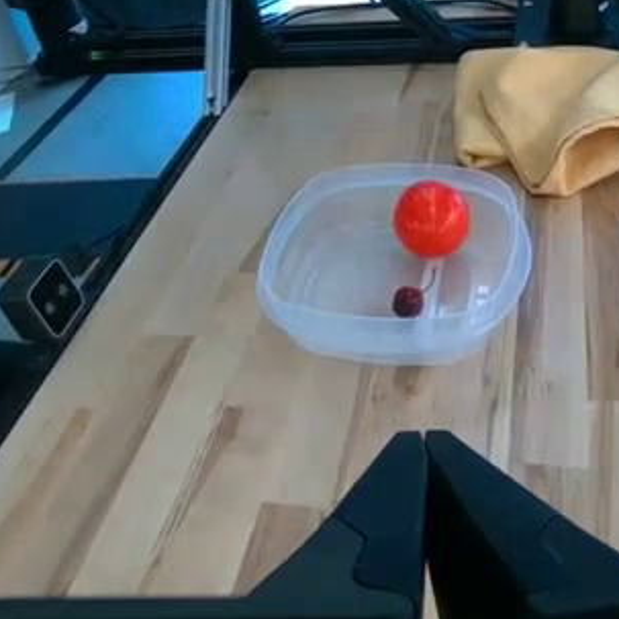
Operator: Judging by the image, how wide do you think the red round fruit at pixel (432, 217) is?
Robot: Around 2.0 in
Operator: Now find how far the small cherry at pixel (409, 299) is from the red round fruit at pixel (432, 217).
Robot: Around 2.4 in
